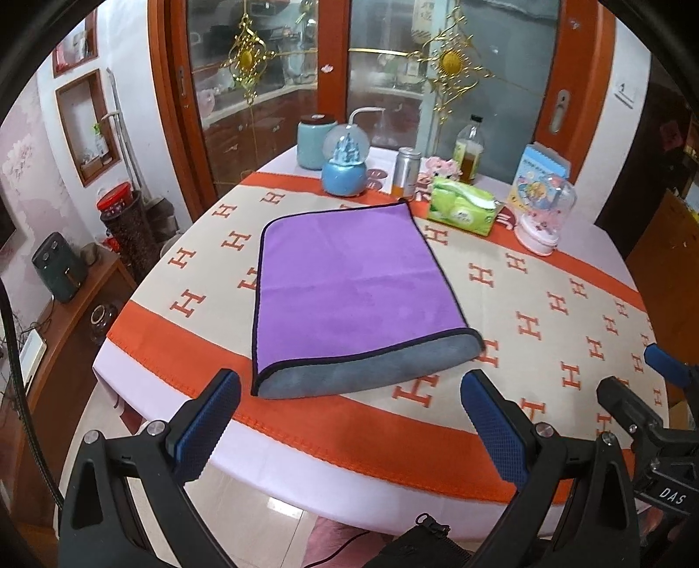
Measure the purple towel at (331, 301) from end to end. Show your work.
Actual span ≈ 29.2 cm
Edge pixels: (255, 310), (451, 289)
Span in pixels = √((451 - 255)² + (310 - 289)²) = 197 px
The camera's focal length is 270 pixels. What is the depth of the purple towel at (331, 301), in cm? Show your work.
Distance = focal length · actual span / span in pixels = 270 · 29.2 / 197 = 40.0 cm
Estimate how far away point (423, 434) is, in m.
0.267
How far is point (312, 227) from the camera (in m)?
0.472
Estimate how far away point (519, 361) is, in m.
0.323
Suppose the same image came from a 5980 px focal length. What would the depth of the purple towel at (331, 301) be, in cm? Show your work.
Distance = focal length · actual span / span in pixels = 5980 · 29.2 / 197 = 886.4 cm
